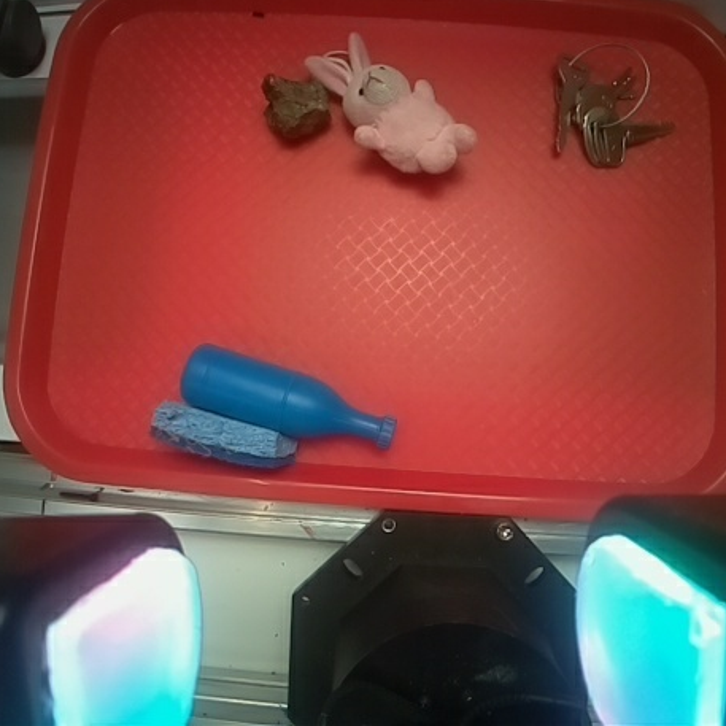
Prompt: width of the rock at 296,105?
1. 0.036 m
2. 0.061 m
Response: 1.

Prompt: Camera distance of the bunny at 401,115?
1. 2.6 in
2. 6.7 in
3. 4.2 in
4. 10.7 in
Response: 4.

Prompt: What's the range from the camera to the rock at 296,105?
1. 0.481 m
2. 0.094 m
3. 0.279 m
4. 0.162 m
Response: 3.

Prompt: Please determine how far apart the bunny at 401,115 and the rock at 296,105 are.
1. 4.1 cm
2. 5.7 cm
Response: 2.

